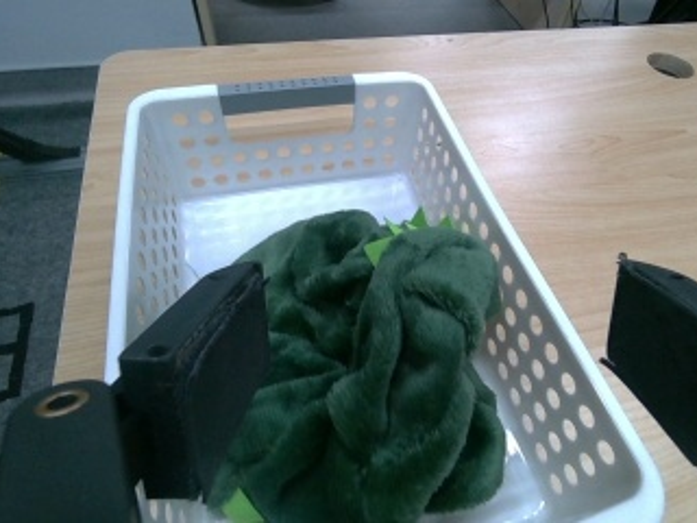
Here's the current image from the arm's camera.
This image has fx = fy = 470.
the grey handle at <284, 92> depth estimate: 28 cm
the green plush cloth at <375, 369> range from camera: 17 cm
camera distance the surface at <316, 147> minus the surface at <454, 476>: 13 cm
